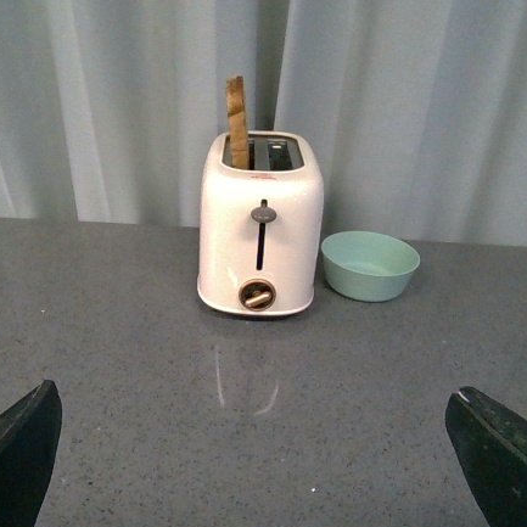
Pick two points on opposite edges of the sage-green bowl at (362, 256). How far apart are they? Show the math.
Physical span: about 11.5 cm
Opposite edges: (324, 266), (418, 266)
Span in the image = 418 - 324 = 94 px
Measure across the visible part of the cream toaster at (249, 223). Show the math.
Physical span: about 12.4 cm
Opposite edges: (200, 221), (320, 226)
Span in the image = sqrt((320 - 200)^2 + (226 - 221)^2) = 120 px
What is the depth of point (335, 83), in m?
0.643
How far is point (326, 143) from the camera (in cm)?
68.6
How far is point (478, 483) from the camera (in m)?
0.090
